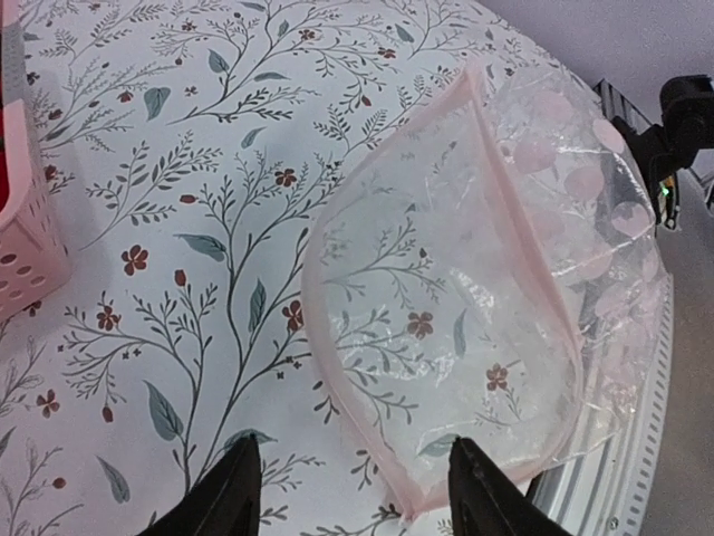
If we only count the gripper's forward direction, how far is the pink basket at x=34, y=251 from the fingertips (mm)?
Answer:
53
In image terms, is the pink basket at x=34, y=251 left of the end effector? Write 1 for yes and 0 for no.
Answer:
1
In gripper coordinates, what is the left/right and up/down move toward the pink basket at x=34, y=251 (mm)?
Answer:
left 140, up 38
